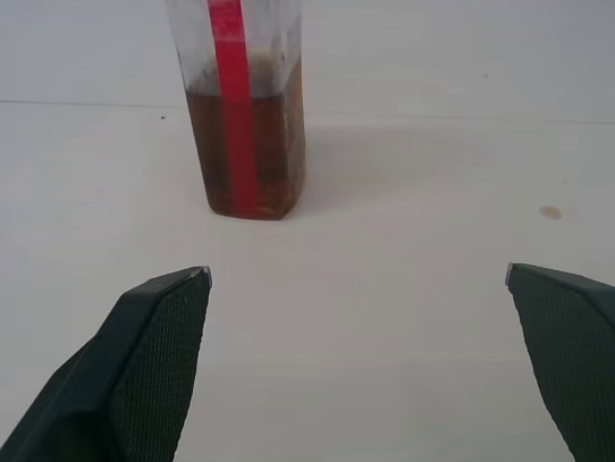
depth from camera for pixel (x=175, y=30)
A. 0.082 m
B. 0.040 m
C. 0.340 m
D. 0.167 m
D
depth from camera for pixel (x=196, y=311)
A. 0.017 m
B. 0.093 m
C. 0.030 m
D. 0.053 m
B
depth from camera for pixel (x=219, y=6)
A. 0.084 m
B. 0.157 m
B
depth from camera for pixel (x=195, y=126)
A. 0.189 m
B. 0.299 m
A
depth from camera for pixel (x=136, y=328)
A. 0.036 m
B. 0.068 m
B
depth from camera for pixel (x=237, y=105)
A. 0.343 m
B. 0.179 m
B
